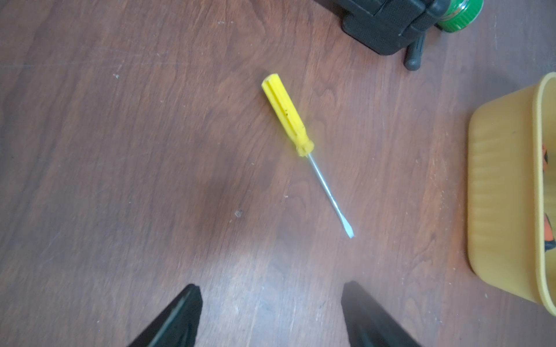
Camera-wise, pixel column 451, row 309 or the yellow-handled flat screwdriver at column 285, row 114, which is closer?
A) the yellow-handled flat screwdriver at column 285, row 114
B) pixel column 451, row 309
A

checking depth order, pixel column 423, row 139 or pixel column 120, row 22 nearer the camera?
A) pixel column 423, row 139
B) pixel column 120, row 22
B

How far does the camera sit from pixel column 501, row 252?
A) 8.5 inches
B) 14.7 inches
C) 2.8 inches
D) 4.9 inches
A

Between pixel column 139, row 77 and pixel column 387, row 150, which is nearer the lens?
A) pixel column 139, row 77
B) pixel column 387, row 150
A

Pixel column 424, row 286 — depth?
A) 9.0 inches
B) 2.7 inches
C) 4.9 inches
A

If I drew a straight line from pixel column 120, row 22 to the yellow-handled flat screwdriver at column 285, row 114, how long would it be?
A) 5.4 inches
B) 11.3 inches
A

